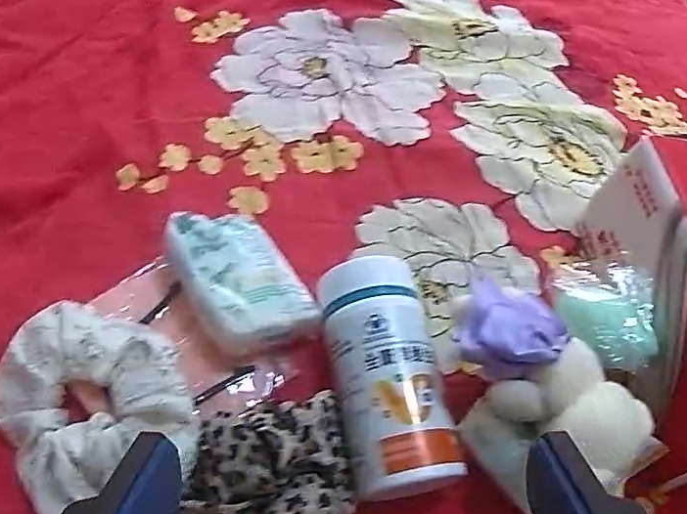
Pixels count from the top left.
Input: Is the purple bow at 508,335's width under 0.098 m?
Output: yes
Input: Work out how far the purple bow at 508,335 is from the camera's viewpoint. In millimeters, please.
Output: about 238 mm
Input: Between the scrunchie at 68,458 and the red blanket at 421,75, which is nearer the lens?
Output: the scrunchie
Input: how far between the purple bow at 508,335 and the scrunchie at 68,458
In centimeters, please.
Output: about 18.8 cm
